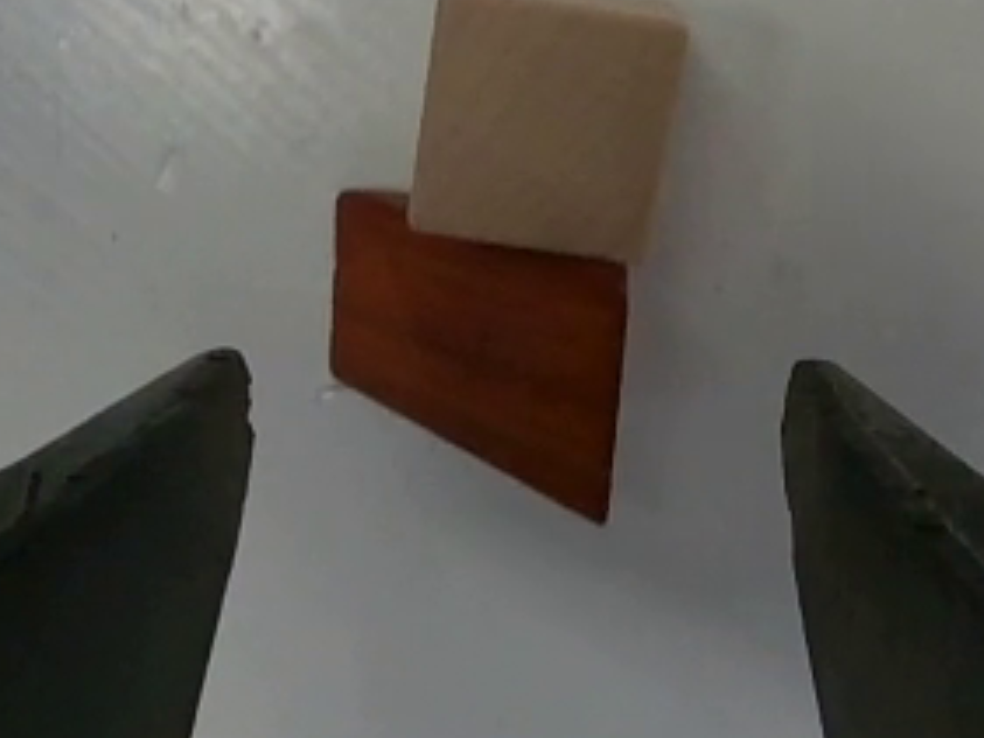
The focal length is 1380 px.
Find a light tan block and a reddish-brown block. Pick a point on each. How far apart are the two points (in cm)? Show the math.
Light tan block: pixel (551, 92), depth ~ 16.5 cm
Reddish-brown block: pixel (488, 344), depth ~ 17.6 cm
Gap in the image plane ~ 3.2 cm
Depth gap = 17.6 - 16.5 = 1.1 cm
Distance = sqrt(gap in the image plane**2 + depth gap**2) = sqrt(3.2**2 + 1.1**2) = 3.4 cm
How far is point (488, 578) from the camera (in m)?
0.21
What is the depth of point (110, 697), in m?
0.11
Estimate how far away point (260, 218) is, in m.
0.20
